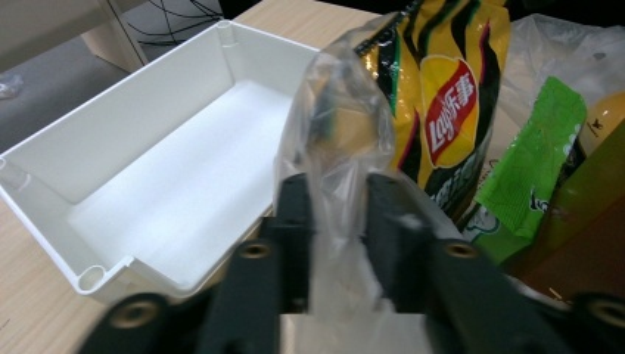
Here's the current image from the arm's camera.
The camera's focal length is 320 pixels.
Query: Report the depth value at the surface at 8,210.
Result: 354 millimetres
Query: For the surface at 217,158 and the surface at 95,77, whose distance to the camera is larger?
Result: the surface at 95,77
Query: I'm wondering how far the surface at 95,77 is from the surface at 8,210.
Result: 1673 millimetres
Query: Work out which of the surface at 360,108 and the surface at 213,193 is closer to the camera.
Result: the surface at 360,108
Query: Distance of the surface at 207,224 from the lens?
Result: 311 millimetres
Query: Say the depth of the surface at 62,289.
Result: 287 millimetres
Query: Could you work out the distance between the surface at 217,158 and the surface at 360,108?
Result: 291 millimetres
